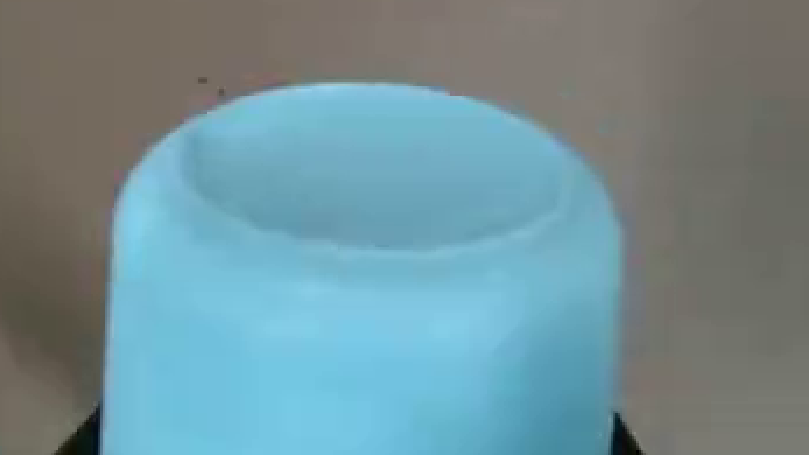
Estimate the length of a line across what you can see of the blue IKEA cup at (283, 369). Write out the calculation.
True size ≈ 6.0 cm
Endpoints: (105, 367), (613, 375)
Size in pixels = √((613 − 105)² + (375 − 367)²) = 508 px
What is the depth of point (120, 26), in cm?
45.0
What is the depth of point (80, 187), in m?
0.521
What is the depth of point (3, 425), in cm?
68.9
